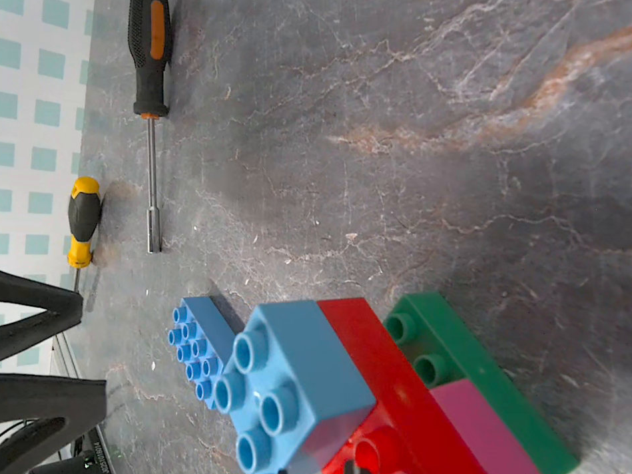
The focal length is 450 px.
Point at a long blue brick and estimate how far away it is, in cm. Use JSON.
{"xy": [292, 391], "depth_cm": 10.2}
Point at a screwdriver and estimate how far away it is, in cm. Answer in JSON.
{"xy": [150, 6], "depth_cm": 33.2}
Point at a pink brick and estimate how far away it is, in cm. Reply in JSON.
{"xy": [487, 435], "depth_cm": 11.6}
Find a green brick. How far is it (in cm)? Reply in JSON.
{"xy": [425, 325], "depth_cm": 14.3}
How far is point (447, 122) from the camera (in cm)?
15.8
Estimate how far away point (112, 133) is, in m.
0.475
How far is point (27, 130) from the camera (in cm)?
59.9
